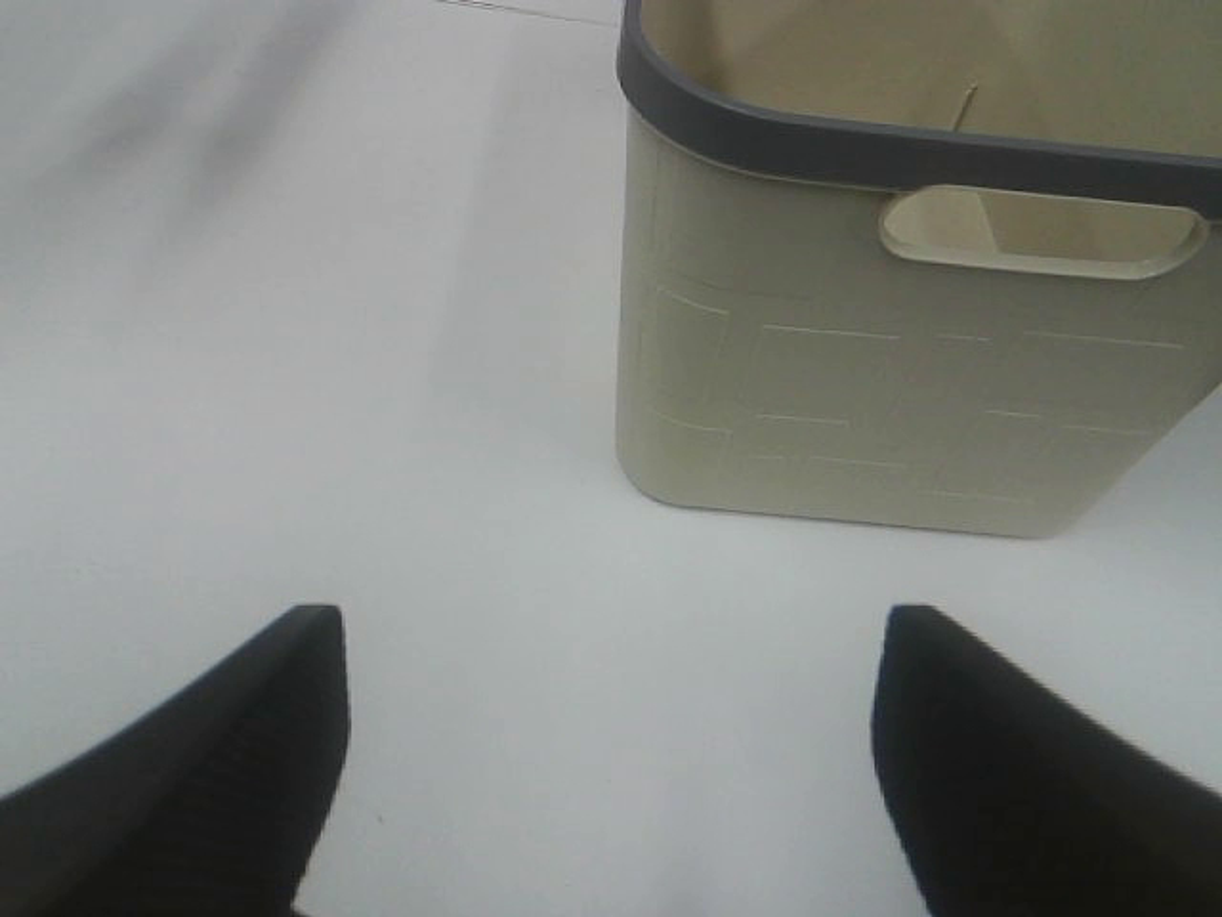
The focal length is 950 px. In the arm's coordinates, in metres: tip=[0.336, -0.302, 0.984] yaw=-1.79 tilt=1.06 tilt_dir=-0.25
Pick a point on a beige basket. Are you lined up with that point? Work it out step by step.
Beige basket: at (898, 365)
Spot straight below the gripper: below the picture
Error right in the picture ≈ 0.109 m
Error up in the picture ≈ 0.170 m
Picture right, in the arm's axes = (cos(yaw), sin(yaw)) = (cos(-1.79), sin(-1.79)) = (-0.217, -0.976)
Picture up, in the arm's axes = (-sin(yaw), cos(yaw)) = (0.976, -0.217)
Move = error right × picture right + error up × picture up = 0.109 × (-0.217, -0.976) + 0.170 × (0.976, -0.217) = (0.142, -0.143) m
New position = tip + move = (0.336, -0.302) + (0.142, -0.143) = (0.478, -0.445) m
Length of the move = √(0.142² + (-0.143)²) = 0.202 m
Lined up (within 0.02 m)? 0.202 ≥ 0.02, so no
